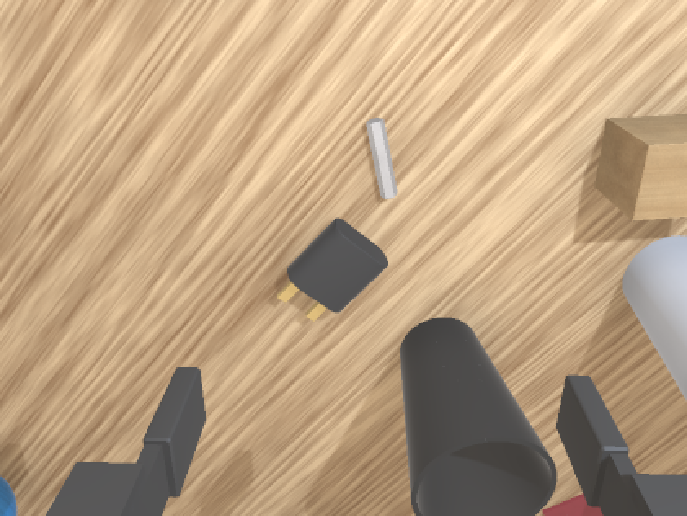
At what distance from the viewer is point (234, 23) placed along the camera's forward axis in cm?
26.8

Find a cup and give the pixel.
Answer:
(464,415)

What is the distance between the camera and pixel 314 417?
414 millimetres

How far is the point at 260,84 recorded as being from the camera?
28.5 centimetres

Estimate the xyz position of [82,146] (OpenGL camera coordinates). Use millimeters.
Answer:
(-138, 60, -297)

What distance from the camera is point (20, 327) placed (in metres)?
0.355

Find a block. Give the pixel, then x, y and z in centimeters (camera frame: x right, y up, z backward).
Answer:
[673, 165], at (16.6, 4.7, -27.8)

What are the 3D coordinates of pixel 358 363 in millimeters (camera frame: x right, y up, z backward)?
(10, -69, -390)

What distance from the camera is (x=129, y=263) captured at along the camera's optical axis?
33.7 centimetres

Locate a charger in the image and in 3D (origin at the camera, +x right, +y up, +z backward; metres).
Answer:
[335, 268], at (-0.005, -0.005, -0.323)

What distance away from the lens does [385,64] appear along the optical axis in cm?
28.4

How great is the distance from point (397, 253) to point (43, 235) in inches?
8.02

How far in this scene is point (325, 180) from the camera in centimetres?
31.7

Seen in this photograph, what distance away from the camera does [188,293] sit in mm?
351
